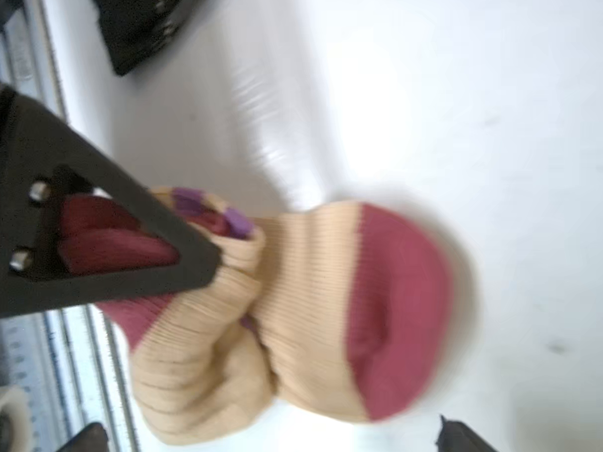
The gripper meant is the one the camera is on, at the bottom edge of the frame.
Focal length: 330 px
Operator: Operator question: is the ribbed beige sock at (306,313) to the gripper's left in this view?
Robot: no
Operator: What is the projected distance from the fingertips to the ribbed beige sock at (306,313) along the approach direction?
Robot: 5.1 cm
